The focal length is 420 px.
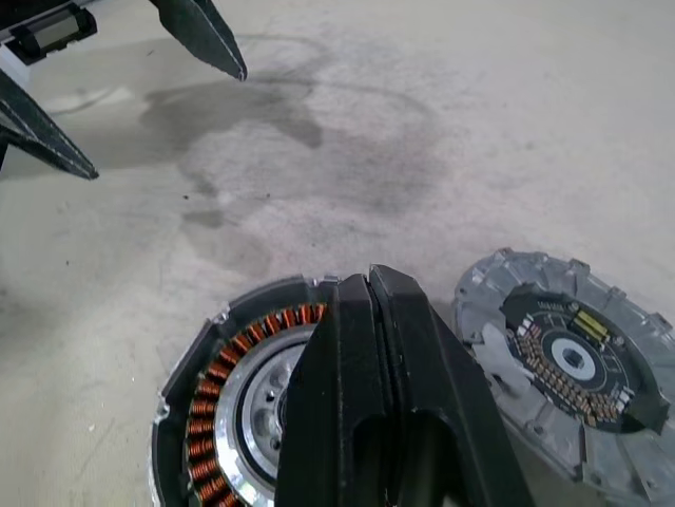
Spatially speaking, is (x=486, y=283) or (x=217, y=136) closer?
(x=486, y=283)

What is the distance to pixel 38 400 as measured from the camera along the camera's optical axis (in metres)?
0.16

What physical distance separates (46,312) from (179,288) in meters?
0.06

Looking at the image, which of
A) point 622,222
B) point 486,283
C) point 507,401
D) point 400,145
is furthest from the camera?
point 400,145

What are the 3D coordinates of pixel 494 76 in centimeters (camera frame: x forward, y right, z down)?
(28.6, 11.2, -12.4)

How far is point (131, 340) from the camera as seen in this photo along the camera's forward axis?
6.77 inches

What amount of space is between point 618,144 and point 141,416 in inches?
10.88

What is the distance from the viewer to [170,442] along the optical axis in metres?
0.12

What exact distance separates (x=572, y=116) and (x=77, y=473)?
30.5 cm

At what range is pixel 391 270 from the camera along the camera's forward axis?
3.71 inches

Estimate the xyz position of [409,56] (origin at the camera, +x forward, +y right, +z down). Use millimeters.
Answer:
(310, 58, -149)

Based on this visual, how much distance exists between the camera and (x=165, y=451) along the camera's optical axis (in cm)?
12.0

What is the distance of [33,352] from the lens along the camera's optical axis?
0.561 feet

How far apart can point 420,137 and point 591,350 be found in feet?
0.49

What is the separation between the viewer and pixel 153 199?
8.90 inches

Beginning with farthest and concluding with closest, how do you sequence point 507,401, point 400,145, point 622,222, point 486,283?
1. point 400,145
2. point 622,222
3. point 486,283
4. point 507,401

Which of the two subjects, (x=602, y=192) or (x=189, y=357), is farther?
(x=602, y=192)

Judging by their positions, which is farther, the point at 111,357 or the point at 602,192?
the point at 602,192

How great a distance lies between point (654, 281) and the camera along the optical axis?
6.96 inches

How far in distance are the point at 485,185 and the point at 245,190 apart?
12.9 cm

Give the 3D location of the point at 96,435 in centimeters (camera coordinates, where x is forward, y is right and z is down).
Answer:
(14.8, -8.5, 6.5)

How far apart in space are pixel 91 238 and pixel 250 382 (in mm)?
133

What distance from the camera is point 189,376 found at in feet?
0.44
